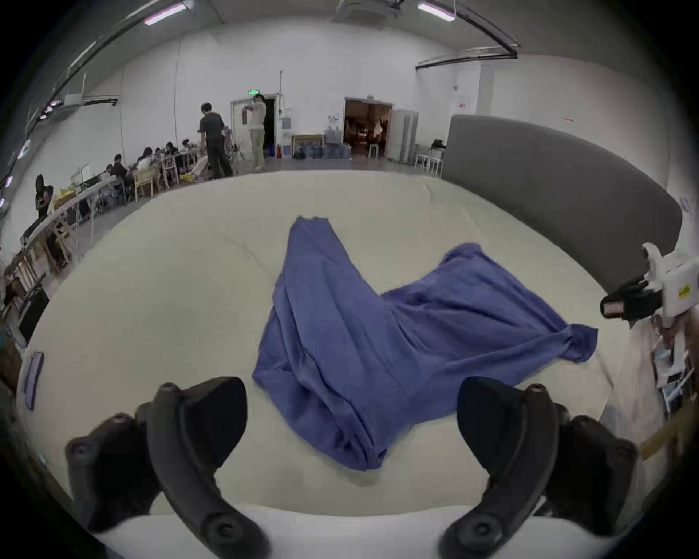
**Order the point at (389, 118) and the point at (255, 152) by distance to the camera: which is closest?**
The point at (255, 152)

**Order the point at (180, 207) and the point at (313, 118) by distance to the camera: which is closest?**
The point at (180, 207)

**Order the point at (333, 197) and the point at (291, 149) by distance to the camera: which is closest?**
The point at (333, 197)

